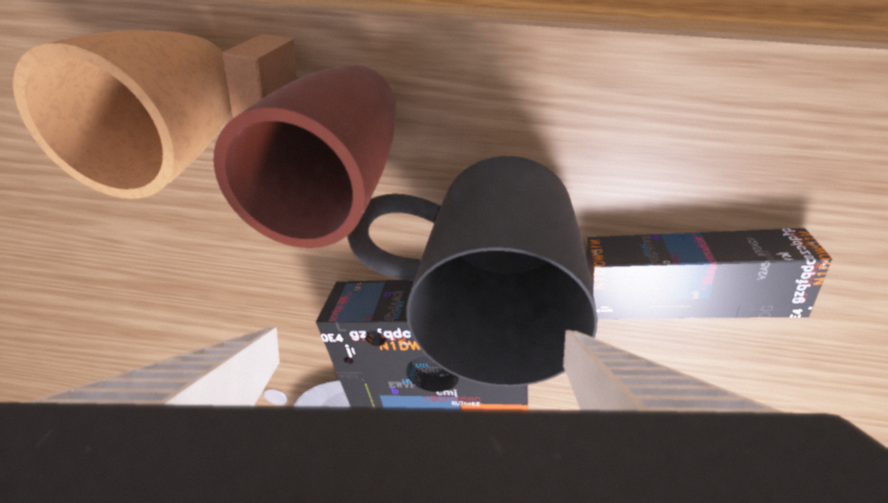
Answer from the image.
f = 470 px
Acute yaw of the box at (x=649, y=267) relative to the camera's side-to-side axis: 8°
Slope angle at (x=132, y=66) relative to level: 89°
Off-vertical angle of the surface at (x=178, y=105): 3°
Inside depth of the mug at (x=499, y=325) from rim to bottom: 79 millimeters
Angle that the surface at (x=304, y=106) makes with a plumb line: 0°
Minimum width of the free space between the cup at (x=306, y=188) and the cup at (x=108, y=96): 25 millimeters
